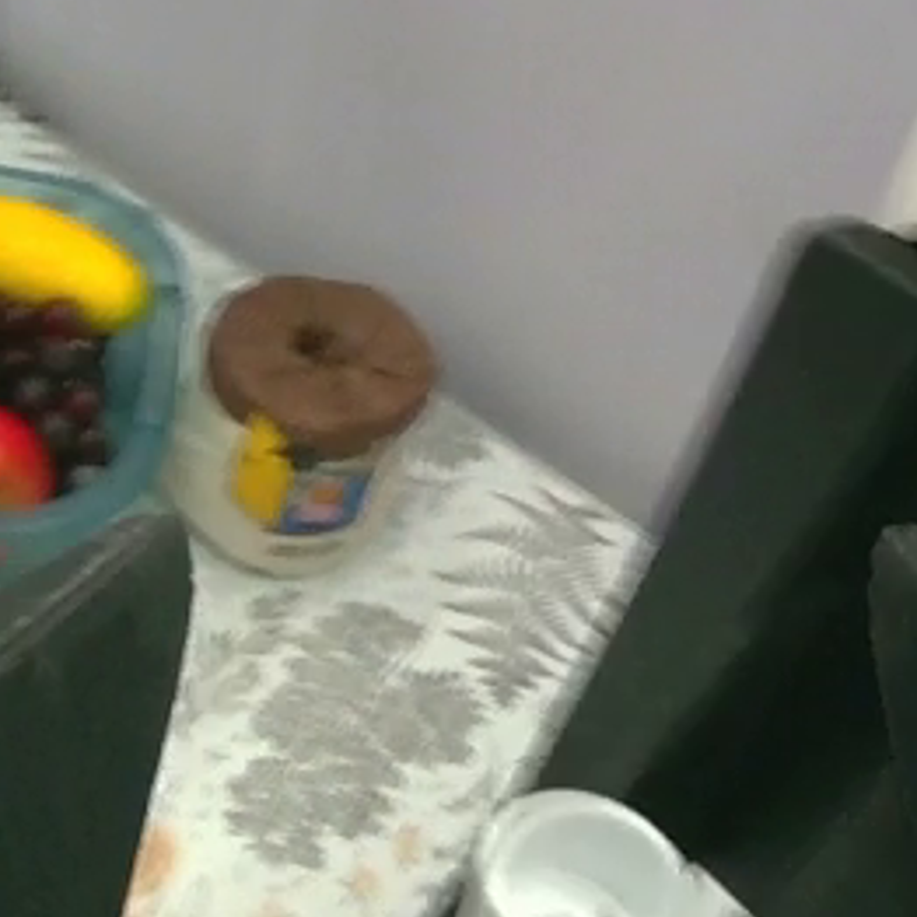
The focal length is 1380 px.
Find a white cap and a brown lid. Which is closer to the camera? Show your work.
White cap: at (579, 883), depth ≈ 12.6 cm
Brown lid: at (323, 358), depth ≈ 67.6 cm
Depths: 12.6 < 67.6
Closer to the camera: white cap
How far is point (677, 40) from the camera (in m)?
0.681
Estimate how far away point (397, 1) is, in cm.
75.9
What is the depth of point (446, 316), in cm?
85.1
